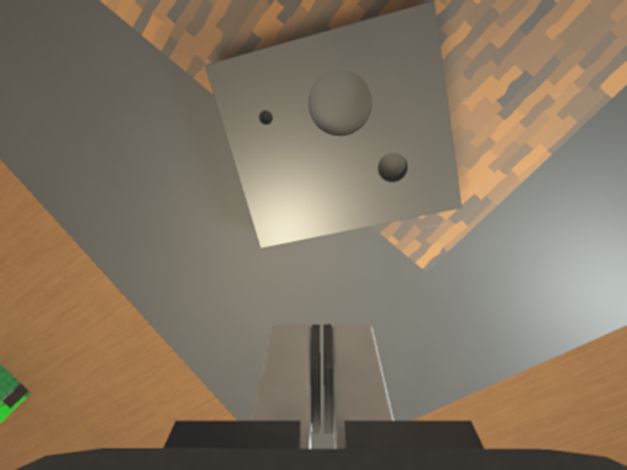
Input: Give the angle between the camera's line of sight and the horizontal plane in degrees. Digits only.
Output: 69
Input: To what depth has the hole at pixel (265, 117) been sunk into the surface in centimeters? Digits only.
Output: 2
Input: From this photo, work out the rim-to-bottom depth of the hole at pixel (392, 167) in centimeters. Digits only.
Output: 2
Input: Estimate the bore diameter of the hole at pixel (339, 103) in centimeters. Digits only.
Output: 5
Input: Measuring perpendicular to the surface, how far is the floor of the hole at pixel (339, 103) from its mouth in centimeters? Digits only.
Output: 1
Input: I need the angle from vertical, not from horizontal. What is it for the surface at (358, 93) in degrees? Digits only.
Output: 90
